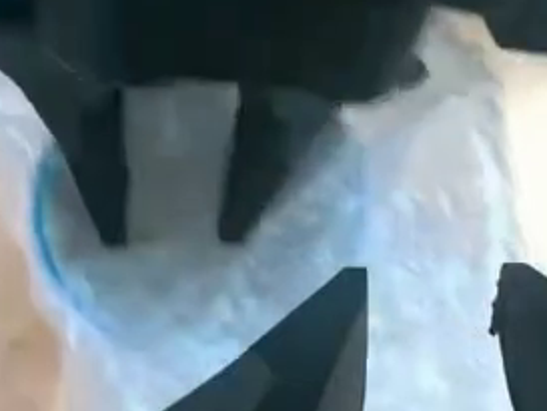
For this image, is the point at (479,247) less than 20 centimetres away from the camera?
nope
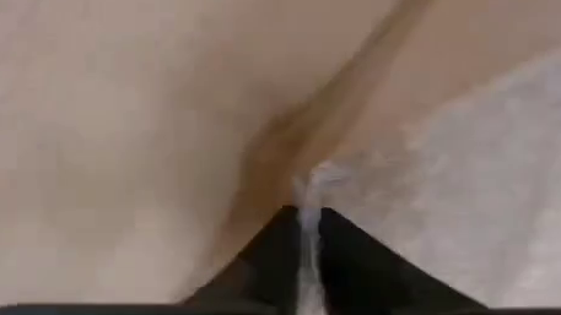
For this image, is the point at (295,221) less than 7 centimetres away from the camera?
nope
